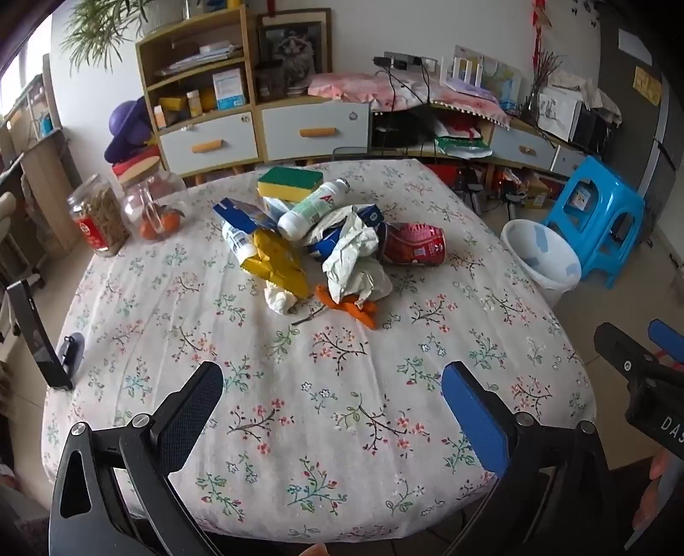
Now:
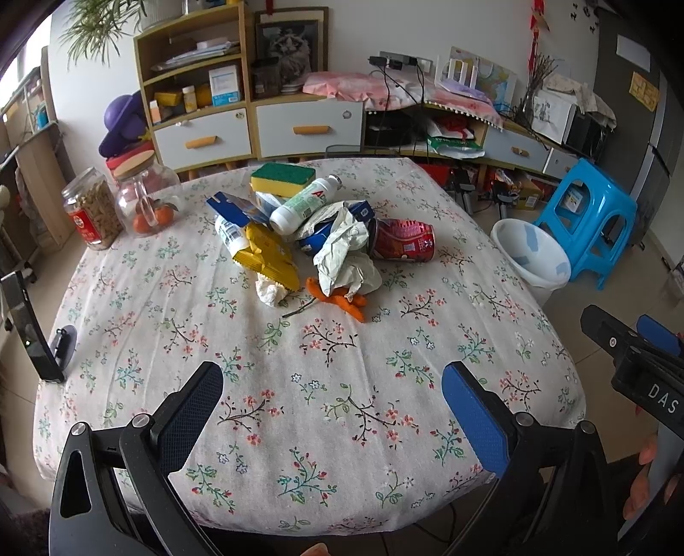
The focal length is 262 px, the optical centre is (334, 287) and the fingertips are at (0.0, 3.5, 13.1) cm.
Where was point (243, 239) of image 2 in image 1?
[251, 246]
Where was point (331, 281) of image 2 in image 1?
[341, 288]
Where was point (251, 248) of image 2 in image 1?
[259, 256]
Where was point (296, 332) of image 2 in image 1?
[306, 340]
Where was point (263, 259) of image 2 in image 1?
[271, 266]
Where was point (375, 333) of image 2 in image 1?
[386, 340]
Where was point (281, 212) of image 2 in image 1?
[289, 218]
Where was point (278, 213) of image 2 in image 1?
[286, 219]
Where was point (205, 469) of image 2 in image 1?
[215, 479]
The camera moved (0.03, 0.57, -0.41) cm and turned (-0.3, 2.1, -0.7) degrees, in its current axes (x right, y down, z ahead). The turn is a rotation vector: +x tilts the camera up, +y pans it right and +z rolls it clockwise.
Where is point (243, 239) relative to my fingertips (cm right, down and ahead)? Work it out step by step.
Match in image 1: (251, 246)
Lens distortion: small
With the camera's turn undone = (251, 246) rotated by (0.3, -2.1, 0.7) degrees = (241, 243)
Disparity in y = 243 − 239 = 4 px, too small to triangulate
Estimated depth ≈ 29.2 cm
Right of the camera ≈ -10.7 cm
Down from the camera ≈ -5.7 cm
From the fingertips = (right, down, depth) − fingertips = (-10.7, -5.7, 29.2) − (0.0, 3.5, 13.1) = (-10.7, -9.2, 16.1) cm
Between the fingers? no
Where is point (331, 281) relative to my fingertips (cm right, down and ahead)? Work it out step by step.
Match in image 1: (341, 288)
Lens distortion: small
With the camera's turn undone = (341, 288) rotated by (0.3, -2.1, 0.7) degrees = (331, 287)
Disparity in y = 287 − 281 = 6 px, too small to triangulate
Estimated depth ≈ 25.3 cm
Right of the camera = (x − centre x) × depth ÷ focal length = (331 − 334) × 25.3 ÷ 262 = -0.3 cm
Down from the camera = (y − centre y) × depth ÷ focal length = (281 − 287) × 25.3 ÷ 262 = -0.6 cm
From the fingertips = (right, down, depth) − fingertips = (-0.3, -0.6, 25.3) − (0.0, 3.5, 13.1) = (-0.3, -4.1, 12.2) cm
Between the fingers? no
